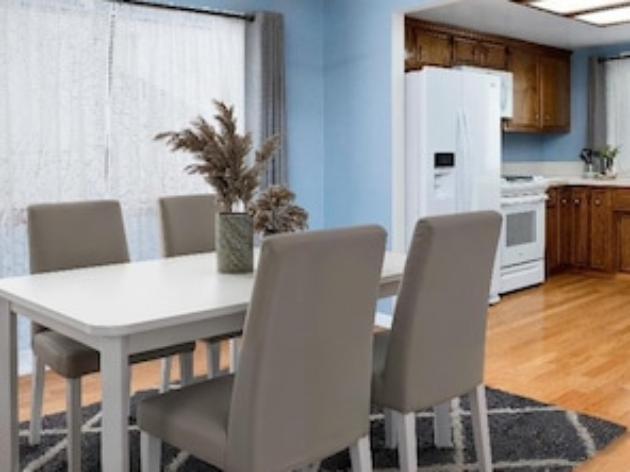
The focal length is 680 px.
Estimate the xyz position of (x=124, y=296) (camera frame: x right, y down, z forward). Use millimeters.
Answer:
(-581, 178, 2145)

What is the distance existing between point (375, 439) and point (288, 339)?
4.33ft

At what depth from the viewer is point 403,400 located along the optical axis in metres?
2.12

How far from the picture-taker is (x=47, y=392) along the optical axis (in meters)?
3.49

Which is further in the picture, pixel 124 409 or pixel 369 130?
pixel 369 130

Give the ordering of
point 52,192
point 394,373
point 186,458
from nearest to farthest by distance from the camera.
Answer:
point 394,373, point 186,458, point 52,192

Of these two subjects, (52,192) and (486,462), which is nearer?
(486,462)

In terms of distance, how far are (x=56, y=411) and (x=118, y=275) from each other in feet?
3.42

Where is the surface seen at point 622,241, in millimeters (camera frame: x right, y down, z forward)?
(2722, 34, 6006)

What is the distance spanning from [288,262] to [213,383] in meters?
0.65

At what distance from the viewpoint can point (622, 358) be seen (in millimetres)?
3831

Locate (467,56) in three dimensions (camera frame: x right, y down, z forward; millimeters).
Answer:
(1293, -1531, 5625)

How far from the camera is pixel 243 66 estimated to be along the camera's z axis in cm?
443

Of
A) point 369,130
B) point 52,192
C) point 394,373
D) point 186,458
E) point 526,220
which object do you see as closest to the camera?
point 394,373

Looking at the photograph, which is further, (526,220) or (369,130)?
(526,220)

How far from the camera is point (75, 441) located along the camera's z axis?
2474 millimetres

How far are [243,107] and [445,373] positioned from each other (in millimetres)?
2723

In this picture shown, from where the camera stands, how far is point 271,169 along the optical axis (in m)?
4.53

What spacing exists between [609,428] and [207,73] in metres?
2.97

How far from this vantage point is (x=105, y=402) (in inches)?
72.9

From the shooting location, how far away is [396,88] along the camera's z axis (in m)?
4.45

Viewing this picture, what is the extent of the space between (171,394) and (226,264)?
58 centimetres

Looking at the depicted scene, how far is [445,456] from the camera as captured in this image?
271 cm
